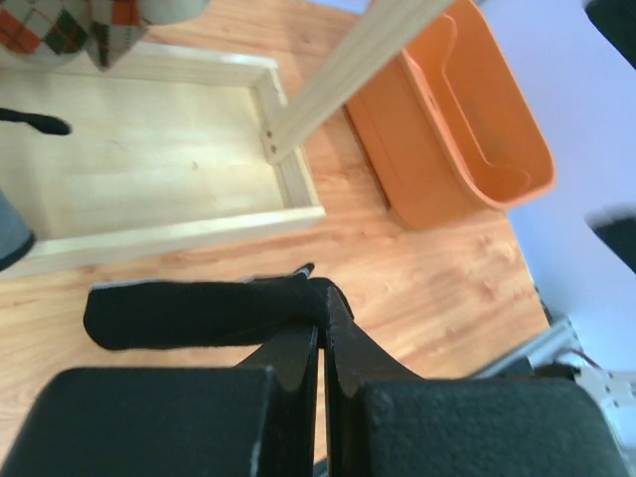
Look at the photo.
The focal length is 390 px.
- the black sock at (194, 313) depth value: 0.128 m
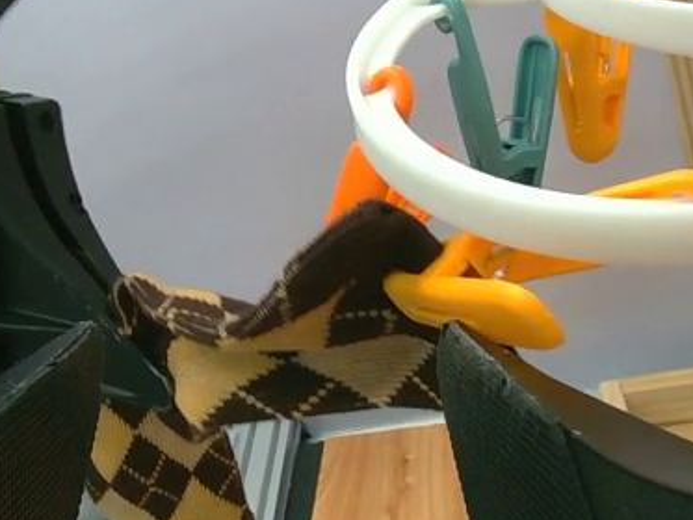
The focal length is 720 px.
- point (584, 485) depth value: 0.085 m
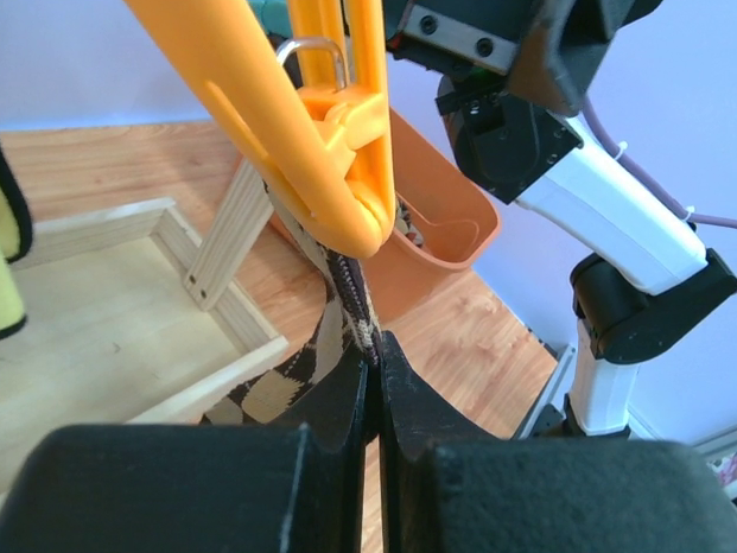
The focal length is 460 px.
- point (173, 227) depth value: 0.554 m
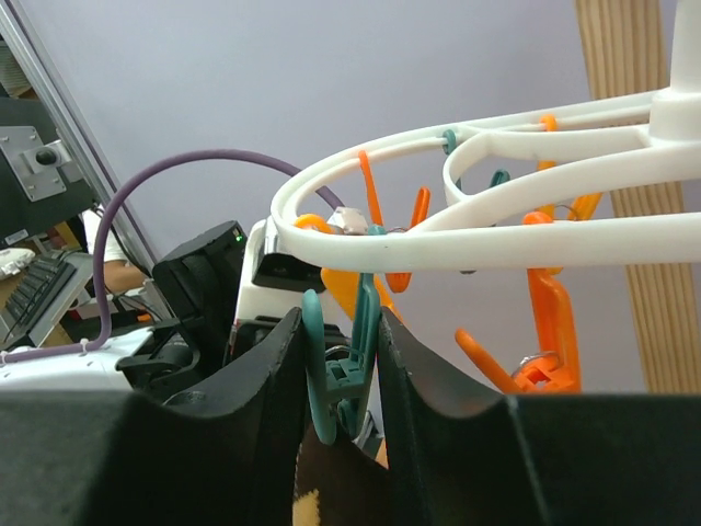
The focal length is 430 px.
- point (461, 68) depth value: 0.434 m
